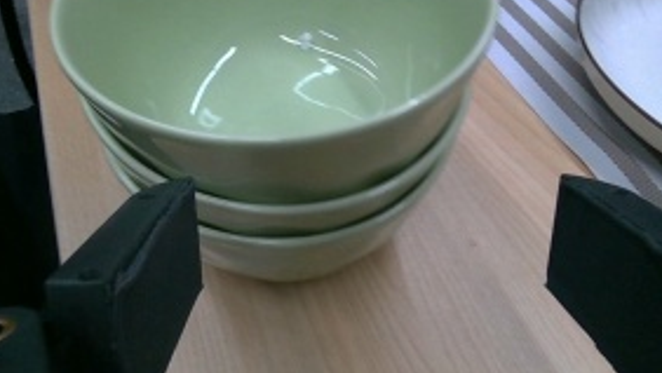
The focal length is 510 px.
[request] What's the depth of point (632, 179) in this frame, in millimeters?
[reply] About 241 millimeters.
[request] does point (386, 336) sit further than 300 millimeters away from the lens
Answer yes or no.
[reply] No.
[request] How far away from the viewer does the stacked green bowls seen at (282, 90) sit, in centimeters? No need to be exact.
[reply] About 22 centimeters.
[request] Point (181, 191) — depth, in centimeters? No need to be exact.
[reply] About 9 centimeters.
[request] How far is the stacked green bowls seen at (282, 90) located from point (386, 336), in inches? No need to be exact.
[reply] About 4 inches.
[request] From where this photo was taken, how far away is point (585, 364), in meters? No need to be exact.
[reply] About 0.19 meters.
